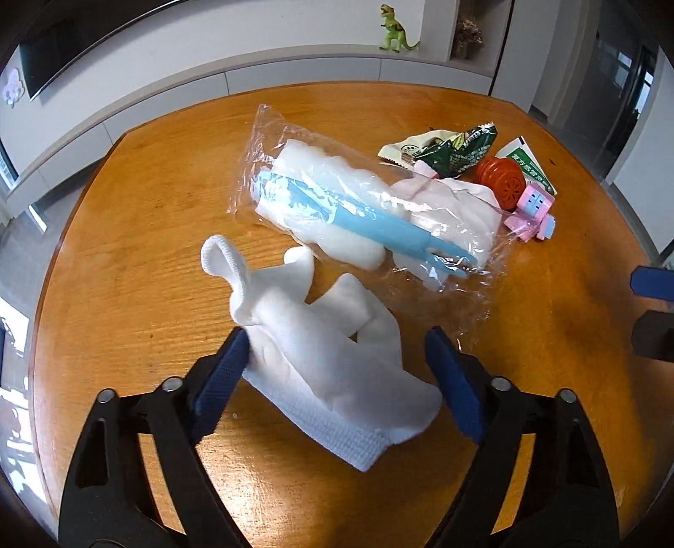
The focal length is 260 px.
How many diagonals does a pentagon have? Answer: A pentagon has five diagonals.
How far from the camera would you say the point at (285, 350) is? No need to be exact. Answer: roughly 4 inches
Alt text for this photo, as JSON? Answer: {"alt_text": "A gripper over a wooden table holding a white cloth item, a clear plastic package and small colorful objects, with a green toy dinosaur on a ledge behind."}
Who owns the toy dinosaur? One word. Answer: Unknown
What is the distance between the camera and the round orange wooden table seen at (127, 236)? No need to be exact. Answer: roughly 6 inches
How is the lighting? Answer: Bright, with some glare
